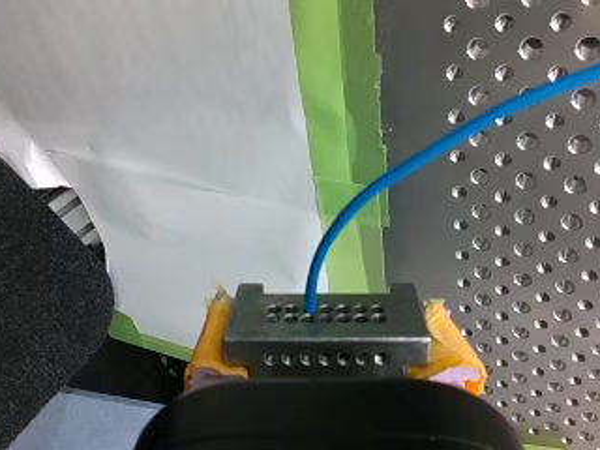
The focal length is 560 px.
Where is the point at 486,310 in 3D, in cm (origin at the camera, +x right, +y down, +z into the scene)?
(10.4, 4.8, 31.1)

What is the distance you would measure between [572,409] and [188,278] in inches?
11.49

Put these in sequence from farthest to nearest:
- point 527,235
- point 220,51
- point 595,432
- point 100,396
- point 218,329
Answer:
point 100,396 > point 595,432 > point 220,51 > point 527,235 > point 218,329

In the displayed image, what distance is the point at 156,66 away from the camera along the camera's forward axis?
13.17 inches

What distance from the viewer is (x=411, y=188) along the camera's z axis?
284 millimetres

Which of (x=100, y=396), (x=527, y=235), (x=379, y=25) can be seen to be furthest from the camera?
(x=100, y=396)

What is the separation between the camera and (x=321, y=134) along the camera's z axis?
0.951 ft

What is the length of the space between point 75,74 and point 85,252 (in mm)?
195

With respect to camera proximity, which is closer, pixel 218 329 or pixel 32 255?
pixel 218 329

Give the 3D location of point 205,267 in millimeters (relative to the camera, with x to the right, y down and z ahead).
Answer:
(-73, 33, 435)

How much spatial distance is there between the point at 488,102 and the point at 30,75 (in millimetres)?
328

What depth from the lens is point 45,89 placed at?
1.364 feet

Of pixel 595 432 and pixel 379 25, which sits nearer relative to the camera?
pixel 379 25

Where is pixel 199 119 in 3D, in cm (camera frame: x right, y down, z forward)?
(-6.0, -6.3, 34.0)

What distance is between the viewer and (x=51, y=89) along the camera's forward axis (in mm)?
412

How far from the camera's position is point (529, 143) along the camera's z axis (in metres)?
0.242

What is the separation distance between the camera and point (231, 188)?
362 millimetres

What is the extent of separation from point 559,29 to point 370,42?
0.076 m

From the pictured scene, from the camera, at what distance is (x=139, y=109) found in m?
0.372

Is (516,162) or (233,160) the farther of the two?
(233,160)

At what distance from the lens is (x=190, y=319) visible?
0.498m

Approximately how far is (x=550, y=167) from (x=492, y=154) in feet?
0.081

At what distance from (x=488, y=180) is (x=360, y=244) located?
0.296ft
